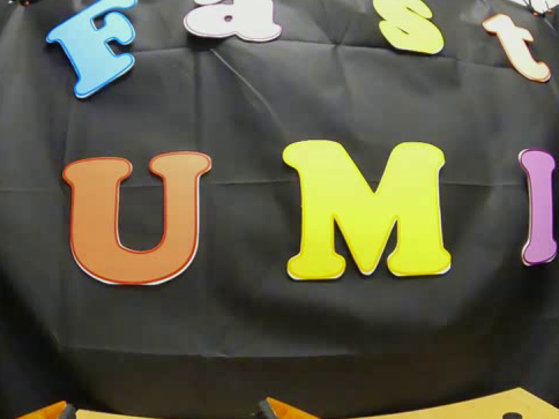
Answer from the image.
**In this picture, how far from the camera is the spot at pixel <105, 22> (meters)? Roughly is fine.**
0.70 m.

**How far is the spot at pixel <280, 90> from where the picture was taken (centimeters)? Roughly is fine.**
70 cm.

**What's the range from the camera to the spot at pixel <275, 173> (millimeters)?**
673 mm.

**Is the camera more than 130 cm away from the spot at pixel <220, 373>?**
No.

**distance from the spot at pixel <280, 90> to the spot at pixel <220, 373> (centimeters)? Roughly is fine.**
62 cm.

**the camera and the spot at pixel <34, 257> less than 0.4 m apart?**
No.

